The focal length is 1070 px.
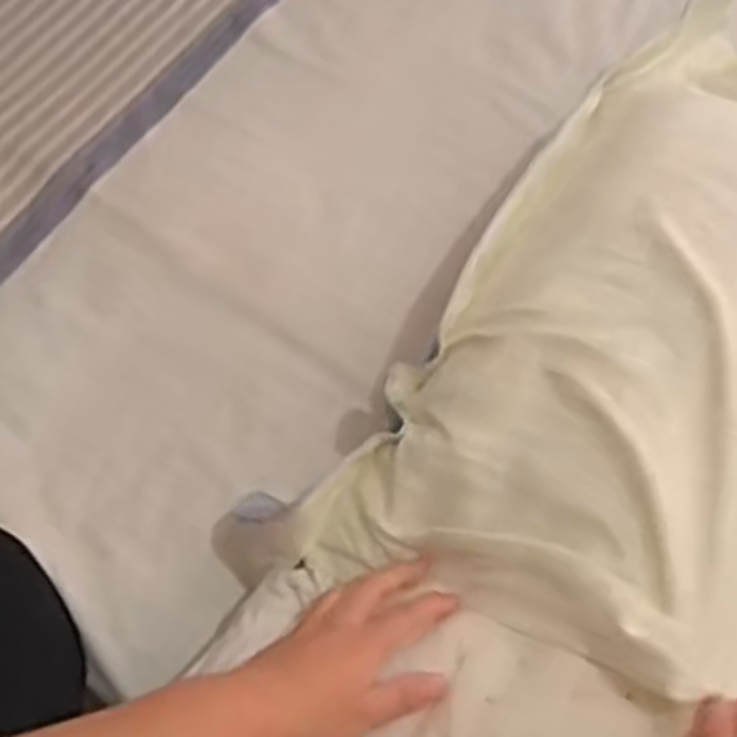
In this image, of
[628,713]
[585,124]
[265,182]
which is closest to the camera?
[628,713]

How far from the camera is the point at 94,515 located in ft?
2.55

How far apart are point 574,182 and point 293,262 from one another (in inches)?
9.58

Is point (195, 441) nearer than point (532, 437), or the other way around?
point (532, 437)

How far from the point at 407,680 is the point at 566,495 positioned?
139 millimetres

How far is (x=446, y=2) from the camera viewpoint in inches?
38.67

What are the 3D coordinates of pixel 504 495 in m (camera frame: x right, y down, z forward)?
(0.081, 0.074, 0.657)

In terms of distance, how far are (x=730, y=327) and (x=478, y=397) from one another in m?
0.15

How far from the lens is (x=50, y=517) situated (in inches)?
30.56

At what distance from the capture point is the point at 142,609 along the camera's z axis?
2.490ft

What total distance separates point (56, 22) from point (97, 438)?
43.3cm

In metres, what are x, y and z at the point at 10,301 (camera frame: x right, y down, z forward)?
(-0.291, -0.055, 0.853)

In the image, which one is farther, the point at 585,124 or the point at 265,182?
the point at 265,182

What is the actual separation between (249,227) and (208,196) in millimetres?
47

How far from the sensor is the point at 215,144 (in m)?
0.91

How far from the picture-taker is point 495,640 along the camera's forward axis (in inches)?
25.12

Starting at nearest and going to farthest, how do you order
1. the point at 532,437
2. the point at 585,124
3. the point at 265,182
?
the point at 532,437 < the point at 585,124 < the point at 265,182

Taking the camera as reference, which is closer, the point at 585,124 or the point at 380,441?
the point at 380,441

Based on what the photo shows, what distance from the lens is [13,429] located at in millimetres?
807

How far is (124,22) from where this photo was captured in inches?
38.56

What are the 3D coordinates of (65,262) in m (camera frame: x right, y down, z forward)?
(-0.252, -0.088, 0.872)

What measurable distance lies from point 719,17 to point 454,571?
56.6 cm

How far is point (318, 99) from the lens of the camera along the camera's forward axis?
0.93 meters
